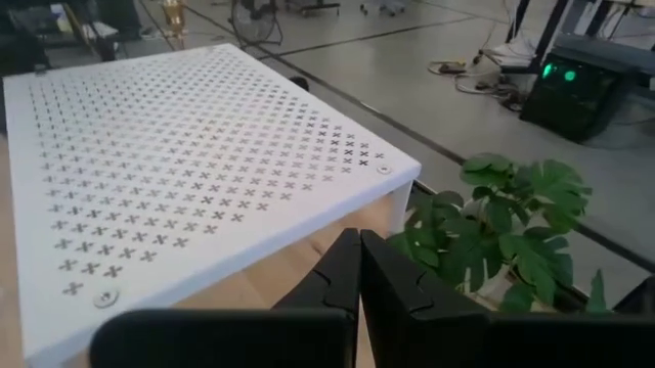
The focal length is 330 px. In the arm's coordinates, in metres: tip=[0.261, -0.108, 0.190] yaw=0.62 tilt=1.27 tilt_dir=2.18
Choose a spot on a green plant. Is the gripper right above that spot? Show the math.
Green plant: pixel (494, 231)
Going straight down, the gripper lands at: (350, 318)
Gap right in the image ≈ 0.126 m
Gap up in the image ≈ 0.113 m
Image right, in the arm's axes = (cos(yaw), sin(yaw)) = (cos(0.62), sin(0.62)) = (0.814, 0.581)
Image up, in the arm's axes = (-sin(yaw), cos(yaw)) = (-0.581, 0.814)
Move = gap right × image right + gap up × image up = 0.126 × (0.814, 0.581) + 0.113 × (-0.581, 0.814) = (0.037, 0.165) m
New position = tip + move = (0.261, -0.108) + (0.037, 0.165) = (0.298, 0.057) m
Distance to move = √(0.037² + 0.165²) = 0.169 m
Lined up (within 0.02 m)? 0.169 ≥ 0.02, so no
